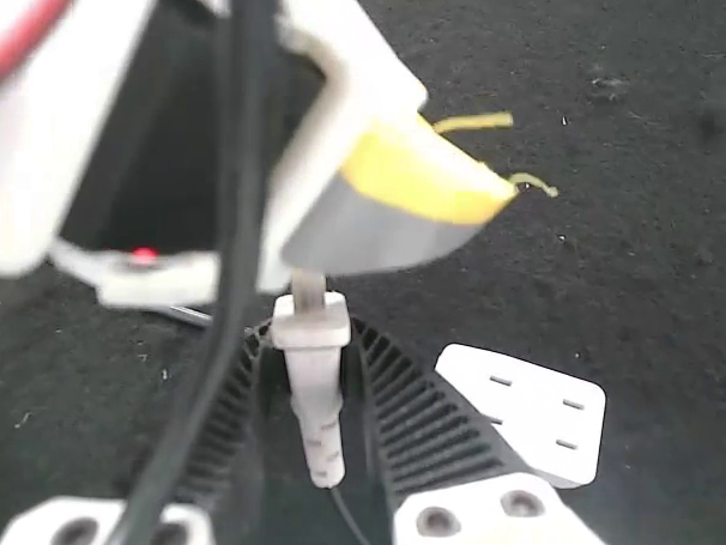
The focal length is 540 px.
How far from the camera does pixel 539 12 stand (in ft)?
0.901

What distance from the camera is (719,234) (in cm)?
22.1

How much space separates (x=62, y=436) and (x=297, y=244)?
5.13 inches

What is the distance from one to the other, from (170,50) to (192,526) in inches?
2.30

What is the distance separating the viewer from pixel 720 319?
7.98 inches

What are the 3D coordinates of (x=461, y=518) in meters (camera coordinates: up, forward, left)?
(-0.033, 0.075, -0.013)

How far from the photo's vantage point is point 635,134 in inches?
9.51

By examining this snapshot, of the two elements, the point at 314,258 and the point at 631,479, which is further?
the point at 631,479

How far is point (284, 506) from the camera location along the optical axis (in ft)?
0.521

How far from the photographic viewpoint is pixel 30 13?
0.046 meters

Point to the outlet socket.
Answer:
(526, 405)

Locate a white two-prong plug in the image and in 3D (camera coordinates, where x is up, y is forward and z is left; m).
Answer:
[314,394], at (-0.027, 0.120, 0.011)

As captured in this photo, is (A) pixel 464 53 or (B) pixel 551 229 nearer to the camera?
(B) pixel 551 229

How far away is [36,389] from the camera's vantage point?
16.6cm

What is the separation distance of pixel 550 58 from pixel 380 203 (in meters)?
0.228

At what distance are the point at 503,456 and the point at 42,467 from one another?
0.449ft

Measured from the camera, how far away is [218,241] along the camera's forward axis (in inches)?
2.70

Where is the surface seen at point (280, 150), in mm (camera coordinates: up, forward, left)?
(14, 64, 10)

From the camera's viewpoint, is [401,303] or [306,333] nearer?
[306,333]
